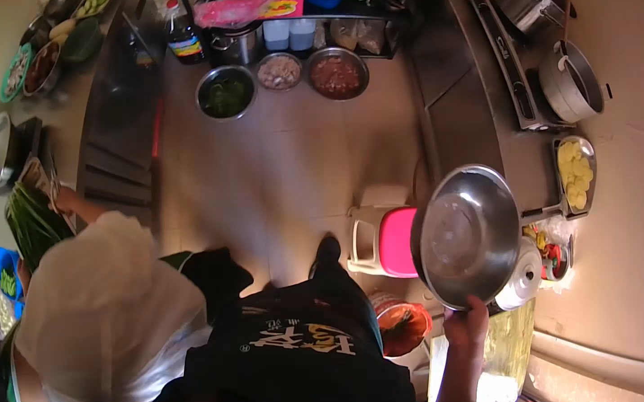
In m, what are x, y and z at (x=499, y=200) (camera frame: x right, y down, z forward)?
(0.349, 0.004, 0.463)

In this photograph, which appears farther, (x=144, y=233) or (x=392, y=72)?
(x=392, y=72)

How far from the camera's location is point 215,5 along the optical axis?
3.146ft

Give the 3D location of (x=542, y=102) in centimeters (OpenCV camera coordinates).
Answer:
(86.2, -36.6, 76.6)

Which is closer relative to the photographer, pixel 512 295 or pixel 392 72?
pixel 512 295

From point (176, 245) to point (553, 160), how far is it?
1.91m

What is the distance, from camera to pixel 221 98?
1.44 m

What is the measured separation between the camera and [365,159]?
156.5cm

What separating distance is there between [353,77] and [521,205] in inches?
47.12

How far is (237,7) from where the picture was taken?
3.318ft

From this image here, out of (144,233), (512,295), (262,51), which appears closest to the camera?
(144,233)

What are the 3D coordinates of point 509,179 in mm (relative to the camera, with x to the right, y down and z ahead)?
(730, -75, 896)

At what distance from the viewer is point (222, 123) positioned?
1446mm

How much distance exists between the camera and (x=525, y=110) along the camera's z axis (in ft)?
2.66

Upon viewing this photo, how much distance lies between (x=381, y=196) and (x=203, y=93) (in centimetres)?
119.6

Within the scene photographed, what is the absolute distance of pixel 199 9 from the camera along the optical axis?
0.94 meters

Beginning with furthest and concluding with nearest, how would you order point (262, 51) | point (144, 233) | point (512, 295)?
point (262, 51)
point (512, 295)
point (144, 233)

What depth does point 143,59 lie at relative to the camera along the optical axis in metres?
1.16

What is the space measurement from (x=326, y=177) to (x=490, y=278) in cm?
119.5

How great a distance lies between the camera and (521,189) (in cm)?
90.4

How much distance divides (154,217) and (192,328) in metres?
0.98

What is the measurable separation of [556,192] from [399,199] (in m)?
0.86
